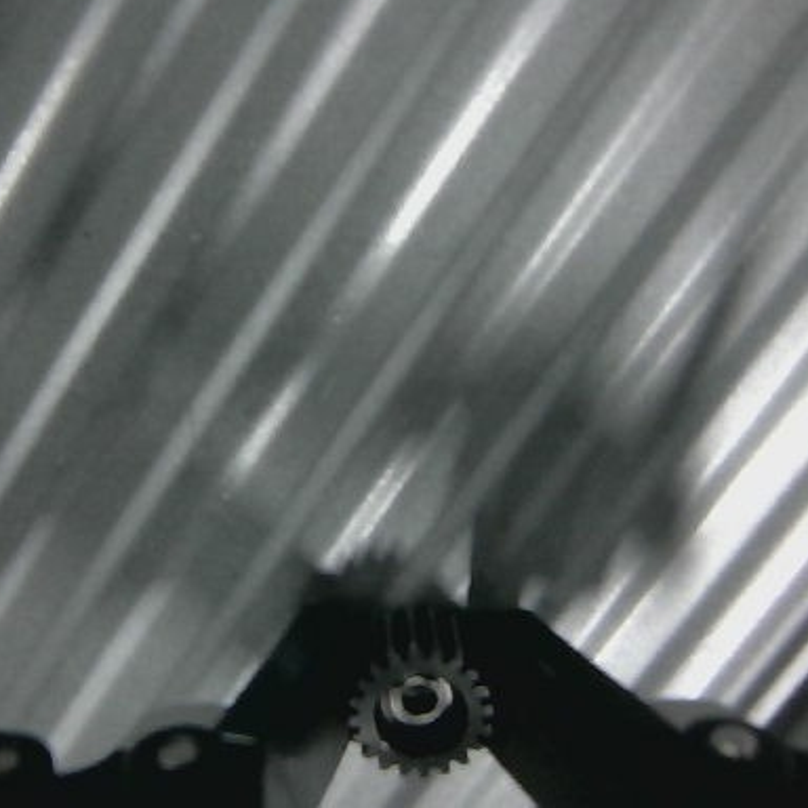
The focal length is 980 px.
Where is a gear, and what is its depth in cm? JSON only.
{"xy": [423, 703], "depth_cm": 14.1}
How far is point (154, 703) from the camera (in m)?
0.153
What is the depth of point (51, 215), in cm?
13.8
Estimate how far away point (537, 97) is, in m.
0.133
